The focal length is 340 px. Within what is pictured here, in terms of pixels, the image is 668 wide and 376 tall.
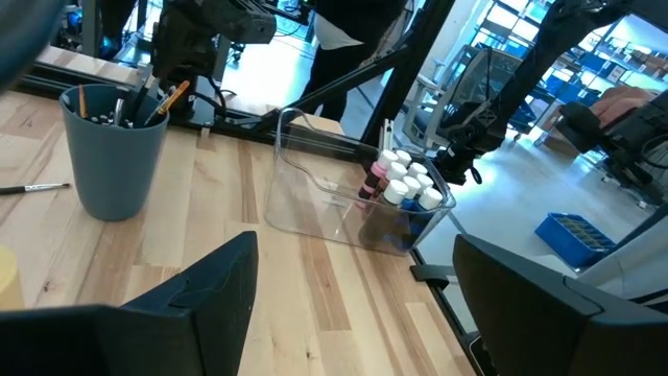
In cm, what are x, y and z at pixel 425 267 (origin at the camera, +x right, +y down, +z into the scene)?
(12.9, 11.1, 49.0)

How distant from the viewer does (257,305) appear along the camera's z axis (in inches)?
3.40

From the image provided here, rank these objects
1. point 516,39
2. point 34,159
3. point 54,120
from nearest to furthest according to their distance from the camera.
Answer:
1. point 34,159
2. point 54,120
3. point 516,39

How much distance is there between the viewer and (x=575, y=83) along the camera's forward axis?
15.161 ft

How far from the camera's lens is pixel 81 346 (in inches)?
1.41

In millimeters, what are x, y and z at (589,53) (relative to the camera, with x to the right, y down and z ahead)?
(3374, -1831, 4456)

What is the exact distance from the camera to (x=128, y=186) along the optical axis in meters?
0.334

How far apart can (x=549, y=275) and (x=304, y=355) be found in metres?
0.291

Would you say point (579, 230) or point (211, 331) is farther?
point (579, 230)

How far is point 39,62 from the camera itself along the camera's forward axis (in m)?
0.515

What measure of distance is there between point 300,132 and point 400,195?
0.239 m

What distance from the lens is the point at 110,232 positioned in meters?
0.346

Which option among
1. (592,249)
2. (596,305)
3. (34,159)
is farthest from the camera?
(592,249)

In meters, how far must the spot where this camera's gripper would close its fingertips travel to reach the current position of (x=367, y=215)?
0.334

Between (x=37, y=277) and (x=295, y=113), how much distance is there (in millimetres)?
375

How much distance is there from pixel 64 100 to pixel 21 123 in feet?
0.700

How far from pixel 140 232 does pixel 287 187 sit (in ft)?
0.546

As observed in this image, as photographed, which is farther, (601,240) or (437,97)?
(601,240)

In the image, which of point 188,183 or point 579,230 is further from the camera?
point 579,230

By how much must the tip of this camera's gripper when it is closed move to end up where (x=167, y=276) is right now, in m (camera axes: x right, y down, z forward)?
(-0.177, 0.065, 0.223)

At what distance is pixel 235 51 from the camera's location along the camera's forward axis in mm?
3344

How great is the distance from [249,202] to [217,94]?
9.35 inches

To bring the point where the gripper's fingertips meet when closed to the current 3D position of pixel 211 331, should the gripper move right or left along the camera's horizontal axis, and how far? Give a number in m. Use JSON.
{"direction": "left", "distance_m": 0.034}

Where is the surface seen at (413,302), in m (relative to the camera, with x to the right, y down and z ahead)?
(0.100, 0.143, 0.435)

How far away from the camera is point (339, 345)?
0.343 meters

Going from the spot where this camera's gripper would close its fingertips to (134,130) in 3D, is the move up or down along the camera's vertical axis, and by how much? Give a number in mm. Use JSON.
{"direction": "up", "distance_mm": 72}

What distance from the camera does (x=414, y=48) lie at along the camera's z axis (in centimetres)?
57.1
